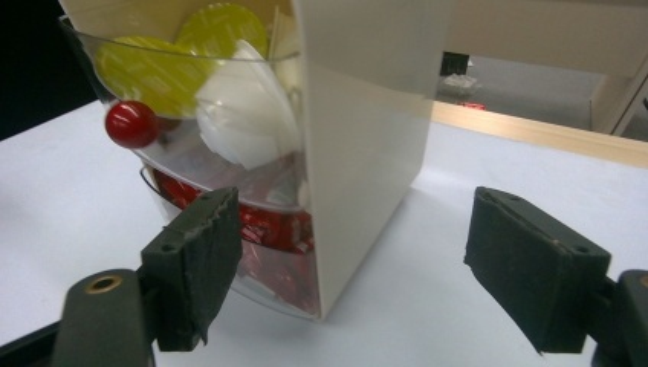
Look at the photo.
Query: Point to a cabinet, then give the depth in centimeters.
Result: column 367, row 115, 14.1 centimetres
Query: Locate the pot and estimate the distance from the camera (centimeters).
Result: This photo doesn't show any pot.
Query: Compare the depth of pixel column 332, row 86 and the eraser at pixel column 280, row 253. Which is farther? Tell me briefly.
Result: No eraser in view, so I can't say.
